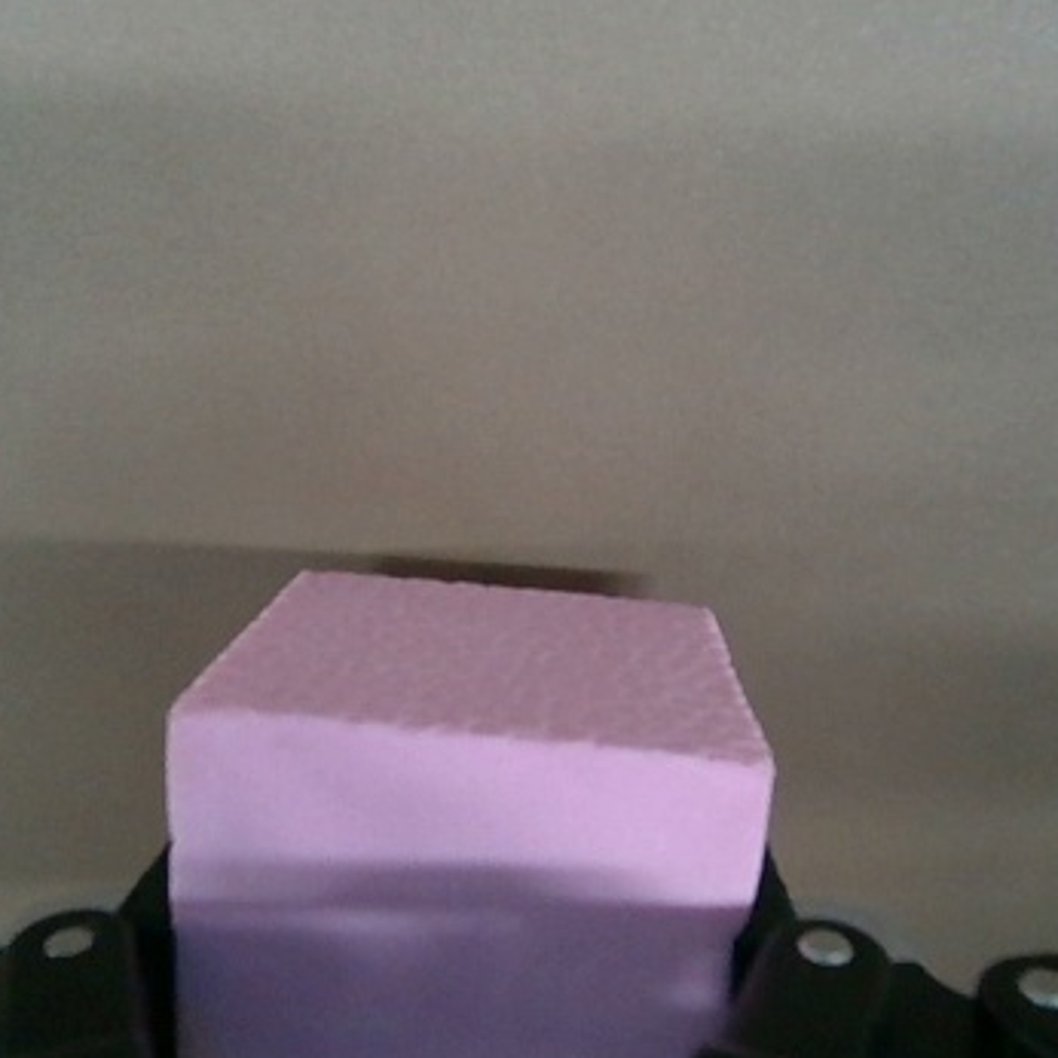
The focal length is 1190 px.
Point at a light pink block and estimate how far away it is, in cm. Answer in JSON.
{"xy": [472, 805], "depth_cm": 11.0}
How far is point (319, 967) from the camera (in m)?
0.113
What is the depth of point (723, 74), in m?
0.159
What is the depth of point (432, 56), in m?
0.157
